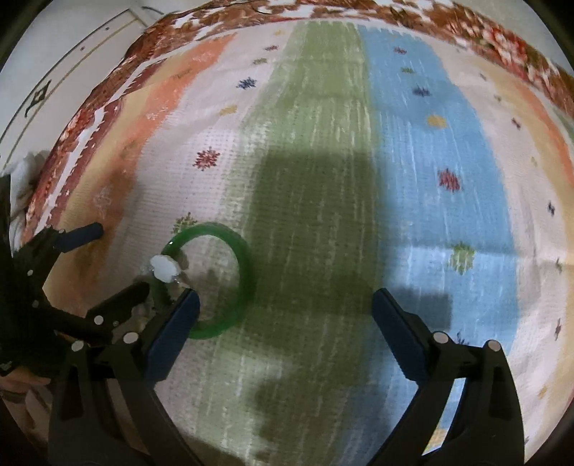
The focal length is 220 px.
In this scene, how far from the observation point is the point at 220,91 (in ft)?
0.67

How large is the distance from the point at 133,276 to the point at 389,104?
263 mm

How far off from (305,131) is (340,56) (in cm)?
15.4

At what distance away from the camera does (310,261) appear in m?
0.12

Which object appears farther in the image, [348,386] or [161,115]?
[161,115]

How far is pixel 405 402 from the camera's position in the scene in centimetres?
8.1

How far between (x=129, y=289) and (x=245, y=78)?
24.4cm

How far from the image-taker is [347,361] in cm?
9.9

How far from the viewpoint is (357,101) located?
0.546 ft

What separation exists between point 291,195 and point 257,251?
0.138 feet

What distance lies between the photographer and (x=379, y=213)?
0.417 ft

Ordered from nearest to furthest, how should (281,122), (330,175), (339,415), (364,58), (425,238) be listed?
(339,415), (425,238), (330,175), (281,122), (364,58)

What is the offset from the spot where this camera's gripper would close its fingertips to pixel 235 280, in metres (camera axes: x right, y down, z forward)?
(-0.032, -0.008, -0.002)

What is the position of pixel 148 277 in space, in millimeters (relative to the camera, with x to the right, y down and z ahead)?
(-102, 34, 137)

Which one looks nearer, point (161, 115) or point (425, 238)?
point (425, 238)

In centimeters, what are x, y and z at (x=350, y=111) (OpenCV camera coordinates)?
(5.4, -10.2, 16.2)

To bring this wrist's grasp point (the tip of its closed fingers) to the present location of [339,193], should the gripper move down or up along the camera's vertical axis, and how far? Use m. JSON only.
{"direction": "up", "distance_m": 0.061}

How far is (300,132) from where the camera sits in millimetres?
161

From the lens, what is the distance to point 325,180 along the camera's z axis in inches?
5.59

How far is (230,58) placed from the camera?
0.794 feet

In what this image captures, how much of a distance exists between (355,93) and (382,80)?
47 millimetres

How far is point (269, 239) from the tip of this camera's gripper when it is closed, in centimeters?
3.4

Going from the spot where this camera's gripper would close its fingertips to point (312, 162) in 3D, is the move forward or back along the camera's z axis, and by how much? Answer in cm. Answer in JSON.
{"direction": "forward", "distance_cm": 2.0}

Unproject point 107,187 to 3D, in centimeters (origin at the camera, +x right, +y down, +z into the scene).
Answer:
(-20.3, -5.0, 18.5)

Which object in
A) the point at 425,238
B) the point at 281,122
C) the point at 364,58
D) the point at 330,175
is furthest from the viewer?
the point at 364,58

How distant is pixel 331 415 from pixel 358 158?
165 mm

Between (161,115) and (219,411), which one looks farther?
(161,115)
